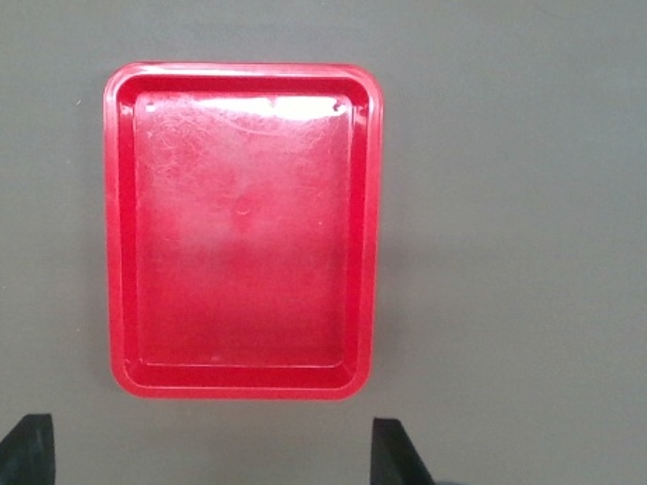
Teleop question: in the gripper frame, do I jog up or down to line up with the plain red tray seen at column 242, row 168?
It's up in the gripper's frame.
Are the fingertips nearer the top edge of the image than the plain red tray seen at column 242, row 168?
No.
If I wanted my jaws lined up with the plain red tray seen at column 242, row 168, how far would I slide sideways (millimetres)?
Probably 3 millimeters right.
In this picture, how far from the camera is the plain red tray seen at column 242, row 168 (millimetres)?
545 millimeters.
